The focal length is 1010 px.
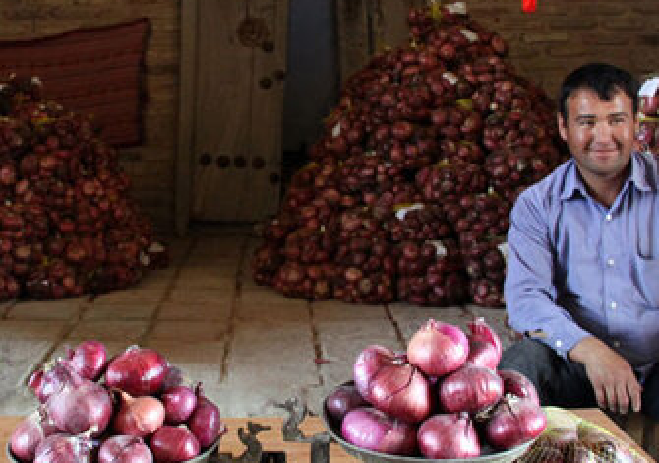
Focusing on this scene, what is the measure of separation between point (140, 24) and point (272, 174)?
1560mm

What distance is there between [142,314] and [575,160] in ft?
8.75

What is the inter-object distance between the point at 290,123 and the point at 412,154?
514 cm

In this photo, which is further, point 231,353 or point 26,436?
point 231,353

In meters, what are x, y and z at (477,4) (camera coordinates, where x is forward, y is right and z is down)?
(7.87, 1.11, -1.72)

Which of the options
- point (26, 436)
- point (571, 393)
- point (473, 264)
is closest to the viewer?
point (26, 436)

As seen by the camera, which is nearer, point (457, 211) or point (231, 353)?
point (231, 353)

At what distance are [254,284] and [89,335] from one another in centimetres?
148

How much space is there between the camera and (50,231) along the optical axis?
5608 mm

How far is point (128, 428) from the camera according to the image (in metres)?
1.56

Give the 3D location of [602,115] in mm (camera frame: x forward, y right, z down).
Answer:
(2936, 762, -326)

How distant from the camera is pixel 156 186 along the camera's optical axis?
8.03 meters

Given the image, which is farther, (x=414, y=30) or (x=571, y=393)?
(x=414, y=30)

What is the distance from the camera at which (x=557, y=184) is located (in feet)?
10.4

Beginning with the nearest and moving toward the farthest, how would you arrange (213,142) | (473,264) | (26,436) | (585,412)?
(26,436) → (585,412) → (473,264) → (213,142)

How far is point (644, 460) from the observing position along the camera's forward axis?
203 cm

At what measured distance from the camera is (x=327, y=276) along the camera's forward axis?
548 centimetres

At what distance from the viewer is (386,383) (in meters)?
1.62

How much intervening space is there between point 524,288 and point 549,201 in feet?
0.93

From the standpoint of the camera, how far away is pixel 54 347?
4.37 meters

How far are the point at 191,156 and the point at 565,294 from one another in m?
5.12

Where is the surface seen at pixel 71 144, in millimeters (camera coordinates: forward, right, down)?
(5999, -1561, -527)

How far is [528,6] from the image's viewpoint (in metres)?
5.82
